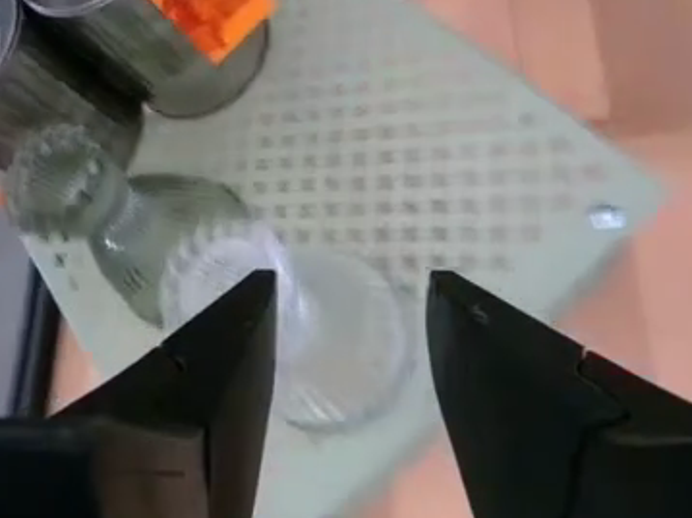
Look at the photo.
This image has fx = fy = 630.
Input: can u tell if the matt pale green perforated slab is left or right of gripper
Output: Right
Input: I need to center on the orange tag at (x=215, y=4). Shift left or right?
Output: Left
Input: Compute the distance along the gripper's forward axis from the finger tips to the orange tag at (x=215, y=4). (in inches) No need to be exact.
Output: Approximately 6 in
